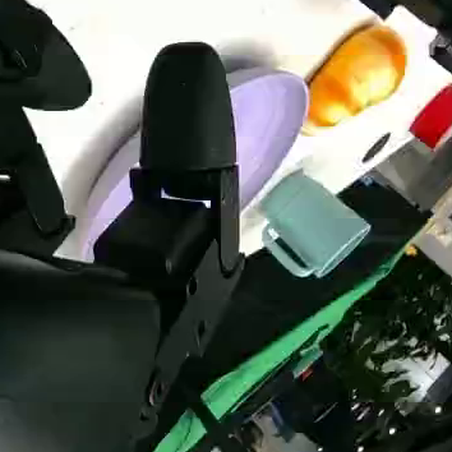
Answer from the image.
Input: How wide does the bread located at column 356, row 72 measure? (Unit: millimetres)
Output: I'd put it at 56 millimetres.
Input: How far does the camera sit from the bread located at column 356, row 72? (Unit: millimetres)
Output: Close to 379 millimetres.
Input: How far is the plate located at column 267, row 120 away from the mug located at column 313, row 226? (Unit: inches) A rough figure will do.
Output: The distance is about 7 inches.
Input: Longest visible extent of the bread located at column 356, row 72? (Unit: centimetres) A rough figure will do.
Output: I'd say 10 centimetres.
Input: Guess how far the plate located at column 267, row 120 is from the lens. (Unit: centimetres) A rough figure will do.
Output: I'd say 38 centimetres.
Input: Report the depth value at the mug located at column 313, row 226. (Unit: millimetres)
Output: Around 518 millimetres.
